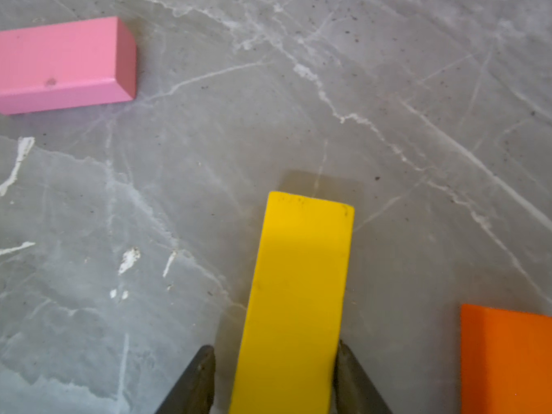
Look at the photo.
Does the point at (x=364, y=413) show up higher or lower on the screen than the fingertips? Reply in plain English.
In the photo, the point at (x=364, y=413) appears lower than the fingertips.
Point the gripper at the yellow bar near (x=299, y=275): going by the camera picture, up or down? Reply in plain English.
For the jaws to point directly at the yellow bar near (x=299, y=275), the camera frame direction is up.
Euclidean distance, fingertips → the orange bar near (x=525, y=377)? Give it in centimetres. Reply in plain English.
The Euclidean distance from the gripper fingertips to the orange bar near (x=525, y=377) is 7.4 centimeters.
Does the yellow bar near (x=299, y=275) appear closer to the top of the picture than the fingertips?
Yes.
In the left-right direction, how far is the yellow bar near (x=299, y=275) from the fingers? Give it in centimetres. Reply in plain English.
I need to move sideways to line up with the yellow bar near (x=299, y=275), and the move is 1.0 centimeters right.
